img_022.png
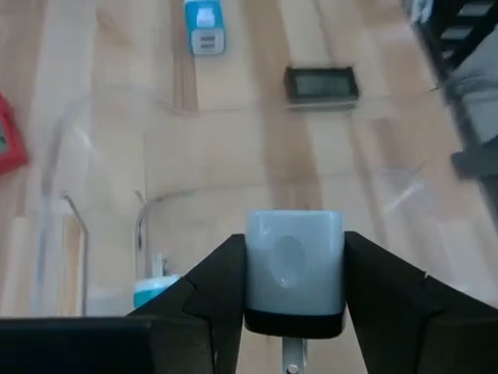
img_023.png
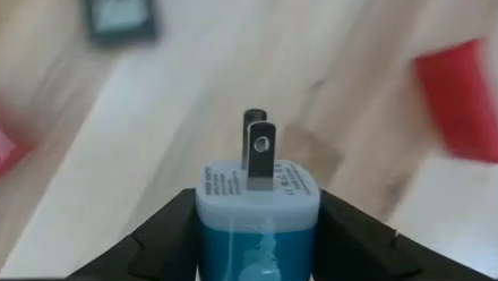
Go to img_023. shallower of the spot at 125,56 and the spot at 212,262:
the spot at 212,262
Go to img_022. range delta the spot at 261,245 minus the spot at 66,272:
-13 centimetres
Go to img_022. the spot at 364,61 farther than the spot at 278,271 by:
23 centimetres
